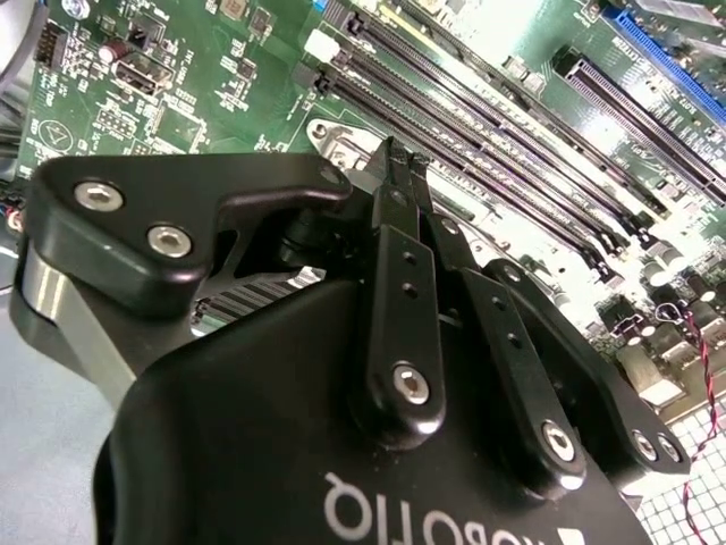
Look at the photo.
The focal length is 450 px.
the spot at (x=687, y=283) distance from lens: 8 inches
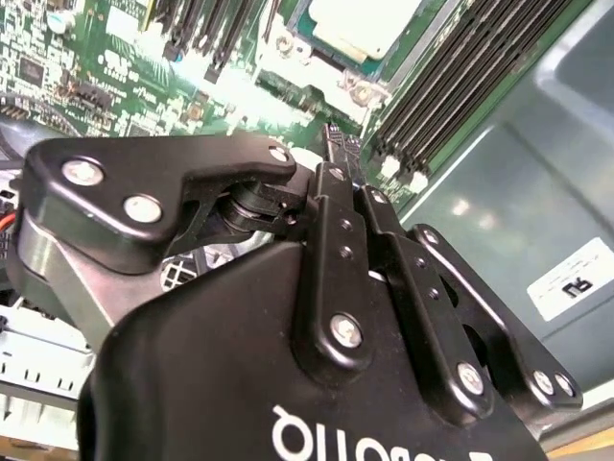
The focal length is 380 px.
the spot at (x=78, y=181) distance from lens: 3 inches
